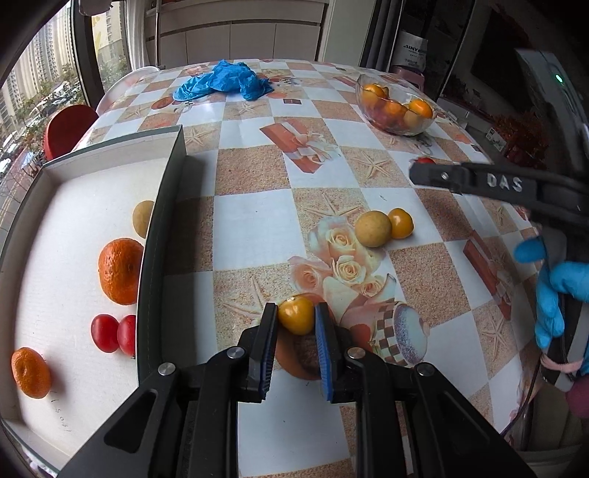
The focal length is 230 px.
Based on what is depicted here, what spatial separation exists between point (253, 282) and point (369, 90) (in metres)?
0.28

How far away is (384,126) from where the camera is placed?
9.90 inches

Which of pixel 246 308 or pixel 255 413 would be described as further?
pixel 246 308

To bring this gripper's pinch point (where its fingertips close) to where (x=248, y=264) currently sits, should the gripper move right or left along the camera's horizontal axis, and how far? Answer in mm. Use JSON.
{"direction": "left", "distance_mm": 31}

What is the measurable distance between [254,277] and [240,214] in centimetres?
5.1

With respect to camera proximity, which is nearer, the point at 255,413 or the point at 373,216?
the point at 255,413

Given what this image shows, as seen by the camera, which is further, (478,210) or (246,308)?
(478,210)

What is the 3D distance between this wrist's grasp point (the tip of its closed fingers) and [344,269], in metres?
0.04

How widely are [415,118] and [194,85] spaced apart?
1.093 feet

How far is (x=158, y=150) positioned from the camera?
0.18 metres

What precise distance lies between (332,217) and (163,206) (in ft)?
0.40

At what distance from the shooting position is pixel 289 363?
0.12m

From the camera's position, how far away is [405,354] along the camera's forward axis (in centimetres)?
12.4

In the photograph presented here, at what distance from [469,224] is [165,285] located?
0.932 ft

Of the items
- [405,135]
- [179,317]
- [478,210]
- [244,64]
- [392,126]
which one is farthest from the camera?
[244,64]

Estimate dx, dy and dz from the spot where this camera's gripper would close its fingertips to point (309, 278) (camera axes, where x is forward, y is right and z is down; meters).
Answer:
(0.013, 0.008, -0.018)

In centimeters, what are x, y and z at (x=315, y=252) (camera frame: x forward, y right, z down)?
(15.3, 1.2, 0.1)

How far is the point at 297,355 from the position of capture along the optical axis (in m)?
0.12

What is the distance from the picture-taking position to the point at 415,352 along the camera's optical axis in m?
0.12

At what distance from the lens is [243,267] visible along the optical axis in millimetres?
142

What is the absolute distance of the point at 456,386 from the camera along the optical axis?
0.11m

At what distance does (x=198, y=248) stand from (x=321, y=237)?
0.09 m

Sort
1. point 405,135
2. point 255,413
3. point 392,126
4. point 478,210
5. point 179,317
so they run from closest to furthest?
point 255,413
point 179,317
point 478,210
point 392,126
point 405,135

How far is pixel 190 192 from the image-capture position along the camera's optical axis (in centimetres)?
16.8

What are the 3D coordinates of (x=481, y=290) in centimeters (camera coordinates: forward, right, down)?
(15.3, 16.7, 3.5)

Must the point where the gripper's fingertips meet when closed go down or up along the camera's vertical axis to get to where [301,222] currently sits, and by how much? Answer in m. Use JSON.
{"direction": "up", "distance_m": 0.056}

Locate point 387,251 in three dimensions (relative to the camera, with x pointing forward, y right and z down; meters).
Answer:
(0.161, 0.068, 0.000)
